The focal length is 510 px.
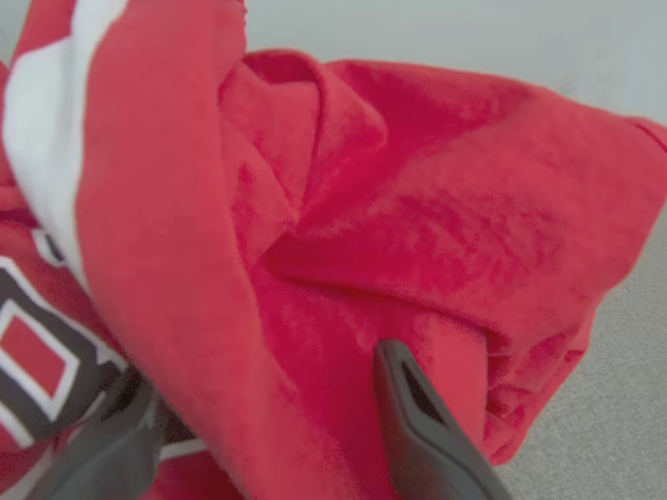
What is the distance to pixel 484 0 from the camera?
0.522 metres

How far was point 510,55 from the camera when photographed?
0.584 metres

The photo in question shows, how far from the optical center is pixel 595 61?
0.622m

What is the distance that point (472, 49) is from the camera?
22.20 inches
